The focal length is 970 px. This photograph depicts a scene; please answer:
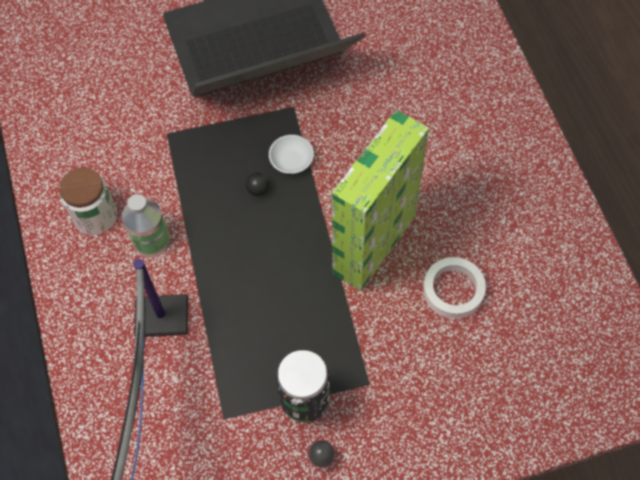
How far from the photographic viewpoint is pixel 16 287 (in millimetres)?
2280

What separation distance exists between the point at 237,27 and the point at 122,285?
1.905 feet

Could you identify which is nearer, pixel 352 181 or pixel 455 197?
pixel 352 181

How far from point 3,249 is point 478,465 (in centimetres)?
126.6

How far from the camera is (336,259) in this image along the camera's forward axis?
162.9 cm

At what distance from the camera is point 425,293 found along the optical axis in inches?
65.22

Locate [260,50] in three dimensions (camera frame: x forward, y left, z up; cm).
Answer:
(189.6, 11.7, 37.1)

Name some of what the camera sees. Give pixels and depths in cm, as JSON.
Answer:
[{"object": "bowl", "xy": [291, 154], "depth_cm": 179.9}, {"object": "jar", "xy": [87, 201], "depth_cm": 163.5}]

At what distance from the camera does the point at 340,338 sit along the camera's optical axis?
164.1 cm

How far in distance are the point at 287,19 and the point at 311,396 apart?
0.822m

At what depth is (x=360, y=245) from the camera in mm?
1521

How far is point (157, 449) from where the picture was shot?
1.563m

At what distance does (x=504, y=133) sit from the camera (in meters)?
1.816

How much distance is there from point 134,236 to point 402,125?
0.500 meters

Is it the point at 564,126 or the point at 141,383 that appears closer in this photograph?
the point at 141,383

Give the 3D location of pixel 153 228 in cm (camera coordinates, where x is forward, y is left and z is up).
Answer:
(162.8, 28.0, 1.9)

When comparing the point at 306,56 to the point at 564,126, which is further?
the point at 564,126

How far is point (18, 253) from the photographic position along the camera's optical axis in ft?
7.943
